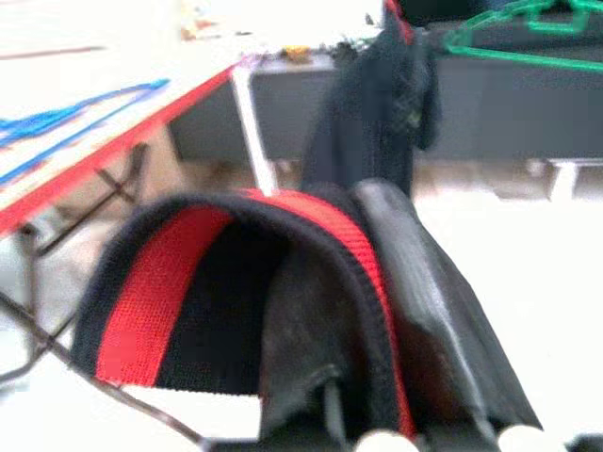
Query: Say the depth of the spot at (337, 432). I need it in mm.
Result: Approx. 66 millimeters.
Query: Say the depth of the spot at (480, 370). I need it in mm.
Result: Approx. 71 millimeters.
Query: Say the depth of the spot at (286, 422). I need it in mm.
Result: Approx. 71 millimeters.
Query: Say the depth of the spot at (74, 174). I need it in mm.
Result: Approx. 361 millimeters.
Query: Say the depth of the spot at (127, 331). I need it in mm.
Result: Approx. 71 millimeters.
